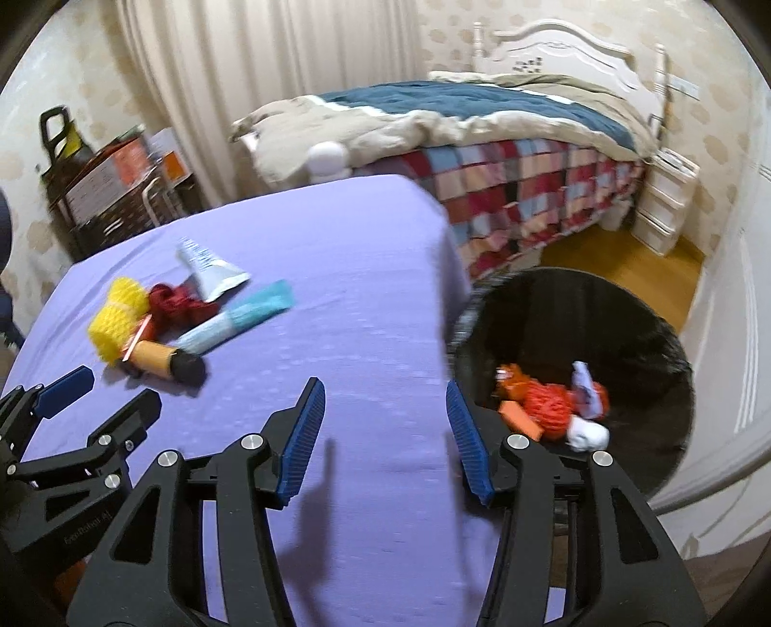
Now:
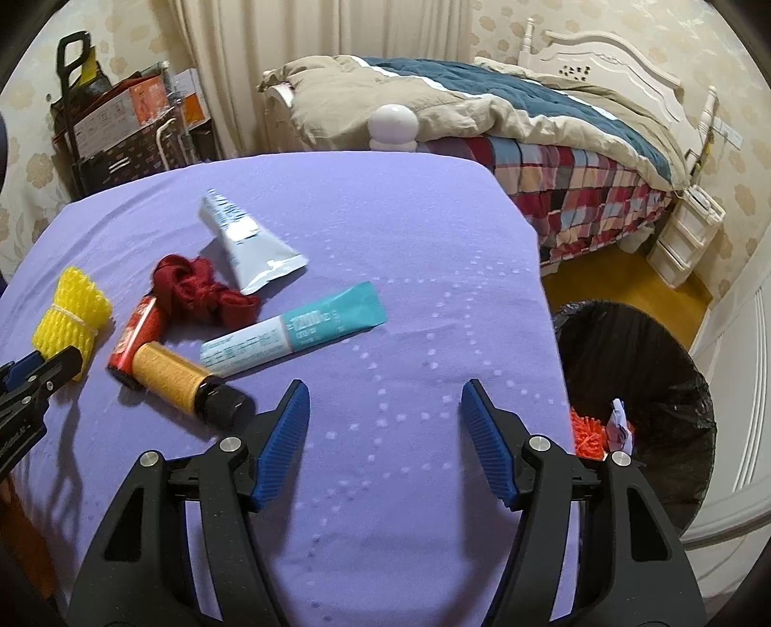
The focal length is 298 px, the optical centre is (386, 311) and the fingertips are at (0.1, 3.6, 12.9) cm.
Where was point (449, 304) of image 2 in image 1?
[342, 285]
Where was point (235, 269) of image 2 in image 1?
[200, 287]
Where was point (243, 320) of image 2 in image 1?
[205, 318]
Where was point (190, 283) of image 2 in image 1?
[171, 301]
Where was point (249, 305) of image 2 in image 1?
[209, 308]
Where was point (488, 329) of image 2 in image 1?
[368, 296]
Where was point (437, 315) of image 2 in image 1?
[330, 294]
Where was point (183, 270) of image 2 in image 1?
[167, 292]
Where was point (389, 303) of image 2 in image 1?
[300, 291]
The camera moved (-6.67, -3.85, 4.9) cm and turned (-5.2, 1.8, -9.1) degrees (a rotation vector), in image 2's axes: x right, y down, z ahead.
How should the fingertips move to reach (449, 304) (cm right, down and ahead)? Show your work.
In image 1: (342, 285)
Lens distortion: small
With the camera's turn undone = (342, 285) rotated by (5.2, -1.8, 9.1) degrees = (339, 250)
Parallax in x = 339 − 449 = -110 px
Pixels from centre = 339 − 386 = -47 px
Depth = (focal length × move right − pixels from centre × move ahead) / parallax = (298 × (-6.67) − (-47) × 4.9) / (-110) = (-1987.66 − (-230.3)) / (-110) = -1757.36 / (-110) = 16.0 cm
Right of the camera = (x − centre x) × depth / focal length = (449 − 386) × 16.0 / 298 = 3.4 cm
Down from the camera = (y − centre y) × depth / focal length = (304 − 311) × 16.0 / 298 = -0.4 cm
Offset = (right, down, depth) − fingertips = (3.4, -0.4, 16.0) − (0.1, 3.6, 12.9) = (3.3, -4.0, 3.1) cm
Between the fingers? no
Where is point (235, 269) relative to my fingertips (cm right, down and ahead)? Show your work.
In image 1: (200, 287)
Lens distortion: too large to triangulate
Depth ≈ 15.4 cm
Right of the camera ≈ -8.7 cm
Down from the camera ≈ -2.4 cm
Offset = (right, down, depth) − fingertips = (-8.7, -2.4, 15.4) − (0.1, 3.6, 12.9) = (-8.8, -6.0, 2.5) cm
Between the fingers? no
